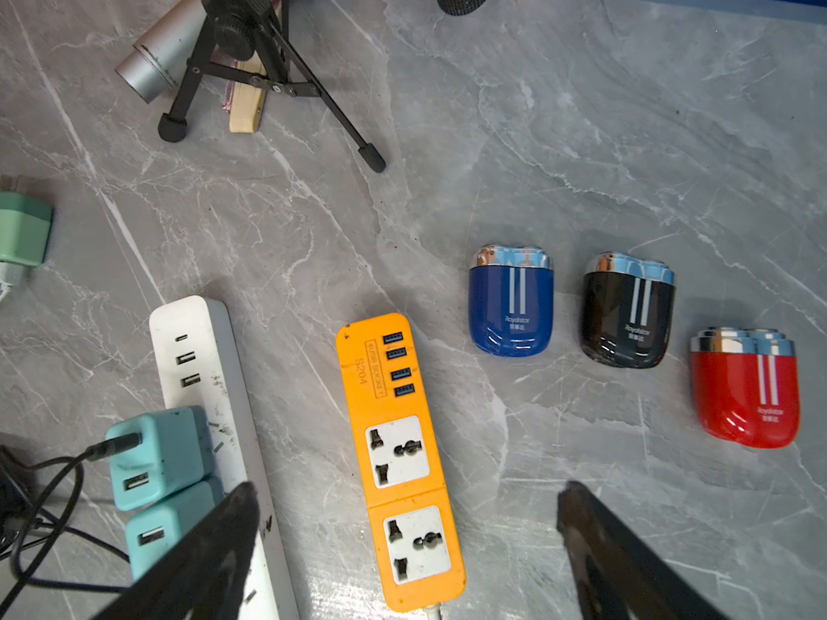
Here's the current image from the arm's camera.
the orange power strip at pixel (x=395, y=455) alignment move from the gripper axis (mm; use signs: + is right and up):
[-10, -83]
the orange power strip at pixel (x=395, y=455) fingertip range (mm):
121
